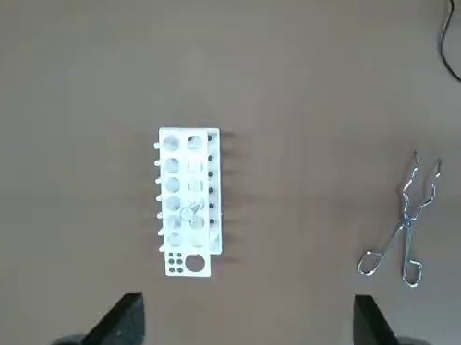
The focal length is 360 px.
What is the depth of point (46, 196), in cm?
64.0
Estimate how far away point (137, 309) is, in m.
0.133
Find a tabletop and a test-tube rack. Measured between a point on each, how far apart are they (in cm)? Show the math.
Tabletop: pixel (65, 50), depth ≈ 58.7 cm
Test-tube rack: pixel (190, 201), depth ≈ 52.8 cm
Gap in the image plane ≈ 33.2 cm
Depth gap = 58.7 − 52.8 = 5.9 cm
Total distance = √(gap in the image plane² + depth gap²) = √(33.2² + 5.9²) = 33.7 cm
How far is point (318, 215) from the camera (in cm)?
61.8
